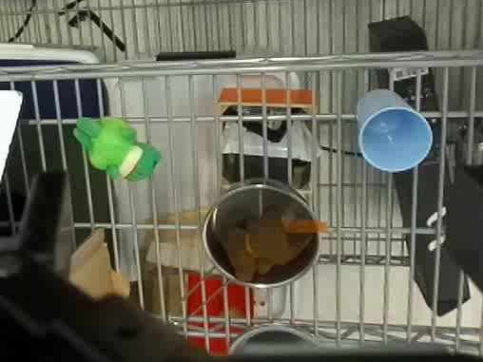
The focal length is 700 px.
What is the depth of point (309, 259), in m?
0.59
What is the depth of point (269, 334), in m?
0.66
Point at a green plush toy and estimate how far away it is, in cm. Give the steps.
Position in the image: (118, 155)
Opposite edges: (80, 117), (147, 178)
Apparent size = √((147 - 80)² + (178 - 117)²) = 91 px
Actual size ≈ 7.9 cm
Depth = focal length · actual size / apparent size = 700 · 7.9 / 91 = 60.8 cm
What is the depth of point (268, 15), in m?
1.24
